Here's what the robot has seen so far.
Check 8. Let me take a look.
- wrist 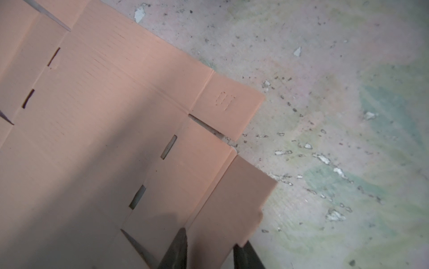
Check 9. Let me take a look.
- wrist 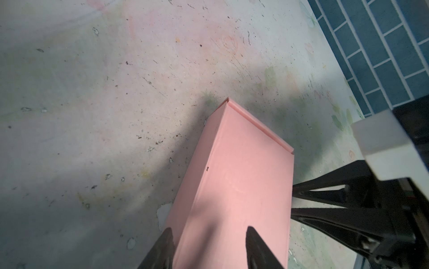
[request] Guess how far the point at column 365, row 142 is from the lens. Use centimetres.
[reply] 9.8
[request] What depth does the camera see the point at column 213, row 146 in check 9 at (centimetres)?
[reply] 12.7
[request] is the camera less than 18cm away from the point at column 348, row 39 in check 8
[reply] yep
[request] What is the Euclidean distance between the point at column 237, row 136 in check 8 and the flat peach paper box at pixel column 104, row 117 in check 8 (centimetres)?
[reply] 11.8
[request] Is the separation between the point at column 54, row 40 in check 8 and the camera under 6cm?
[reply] nope
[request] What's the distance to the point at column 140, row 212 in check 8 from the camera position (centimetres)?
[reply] 12.2
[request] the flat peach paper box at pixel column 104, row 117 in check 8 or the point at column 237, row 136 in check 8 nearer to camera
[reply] point at column 237, row 136 in check 8
